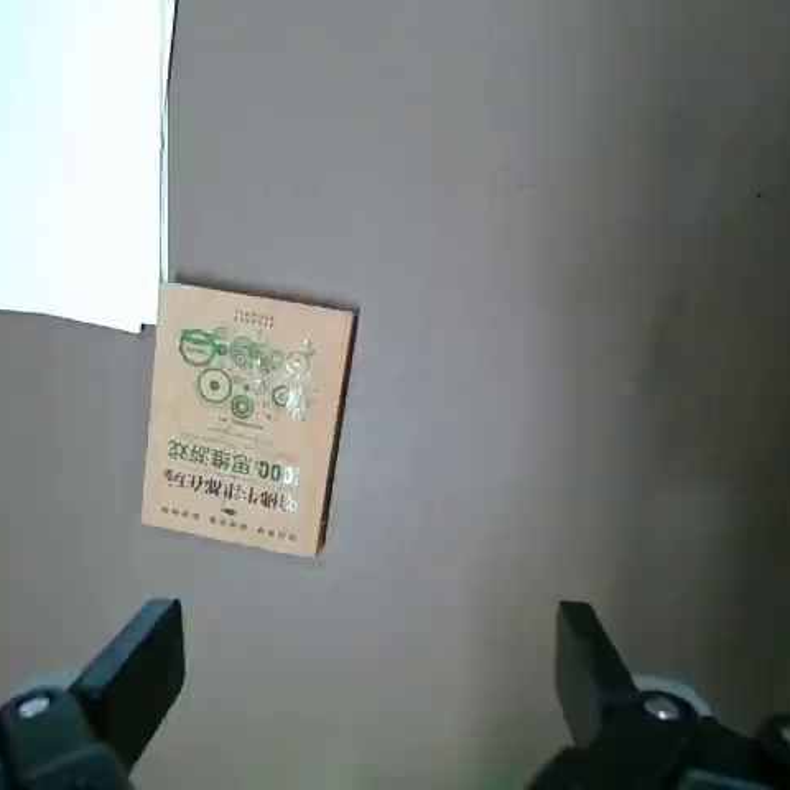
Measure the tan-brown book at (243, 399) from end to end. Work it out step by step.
Physical size ≈ 23.1 cm
Endpoints: (224, 540), (258, 298)
Apparent size = √((258 − 224)² + (540 − 298)²) = 244 px
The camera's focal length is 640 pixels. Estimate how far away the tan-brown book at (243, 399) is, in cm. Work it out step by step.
Distance = focal length × physical size / apparent size = 640 × 23.1 / 244 = 60.6 cm
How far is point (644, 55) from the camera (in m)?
0.50
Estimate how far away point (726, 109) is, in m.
0.50
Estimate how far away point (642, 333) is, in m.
0.55
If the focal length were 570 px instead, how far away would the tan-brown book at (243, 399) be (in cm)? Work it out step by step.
Distance = focal length × physical size / apparent size = 570 × 23.1 / 244 = 54.0 cm
